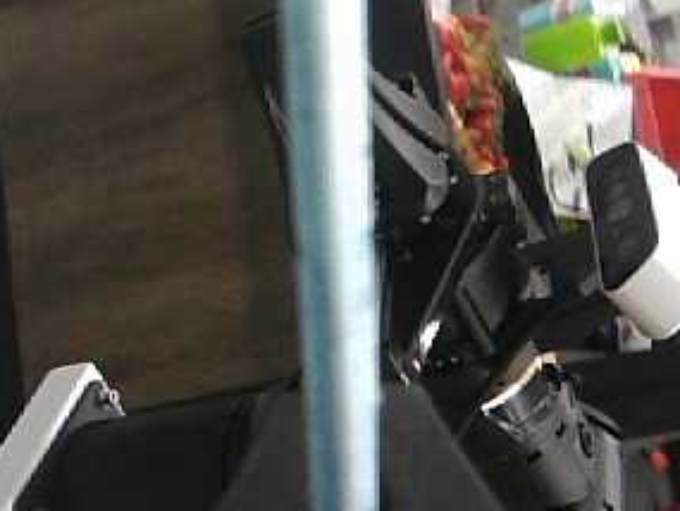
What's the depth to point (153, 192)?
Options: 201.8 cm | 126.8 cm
126.8 cm
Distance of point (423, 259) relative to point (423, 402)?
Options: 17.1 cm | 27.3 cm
27.3 cm
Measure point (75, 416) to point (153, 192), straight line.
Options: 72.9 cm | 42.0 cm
72.9 cm
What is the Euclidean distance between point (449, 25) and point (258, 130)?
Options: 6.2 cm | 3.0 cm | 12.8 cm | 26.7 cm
26.7 cm
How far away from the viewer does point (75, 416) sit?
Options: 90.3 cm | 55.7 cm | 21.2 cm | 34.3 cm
55.7 cm
